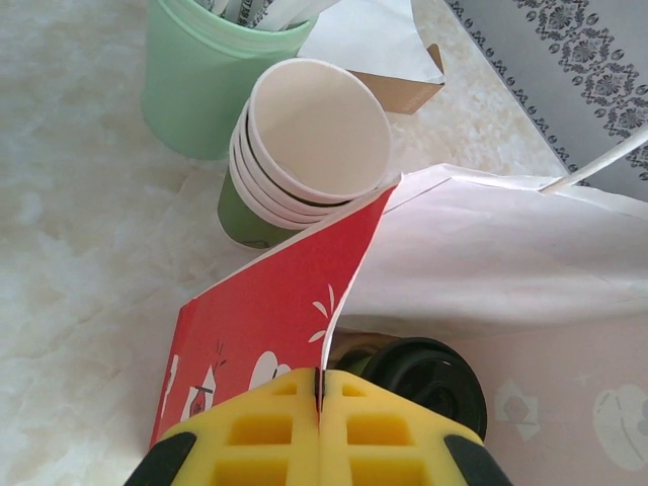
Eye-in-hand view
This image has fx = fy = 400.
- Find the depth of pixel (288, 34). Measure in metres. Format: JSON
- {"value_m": 0.234}
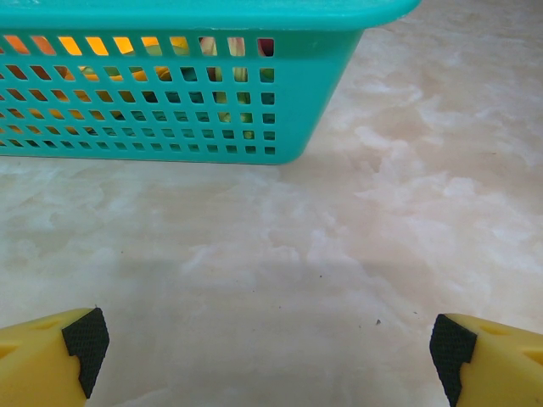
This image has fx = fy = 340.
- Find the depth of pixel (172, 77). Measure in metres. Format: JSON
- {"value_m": 0.136}
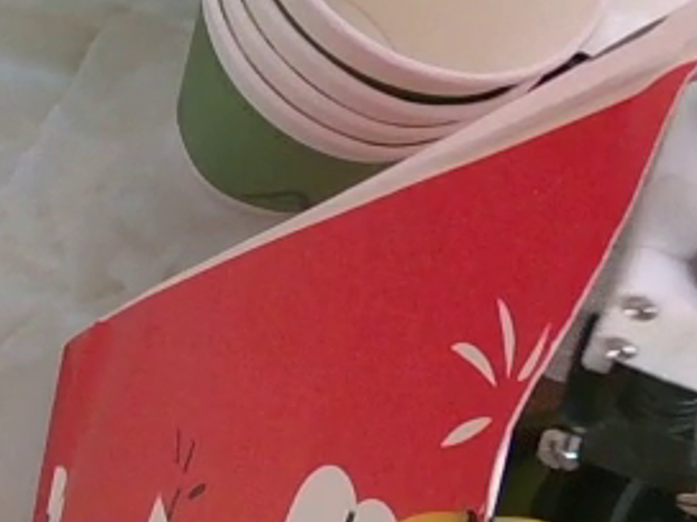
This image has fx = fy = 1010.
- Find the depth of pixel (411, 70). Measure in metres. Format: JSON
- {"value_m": 0.210}
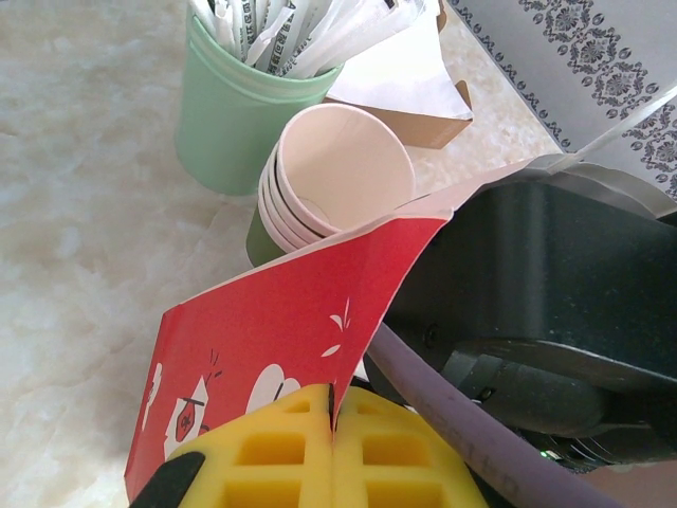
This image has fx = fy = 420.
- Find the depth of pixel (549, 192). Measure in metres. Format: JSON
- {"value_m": 0.089}
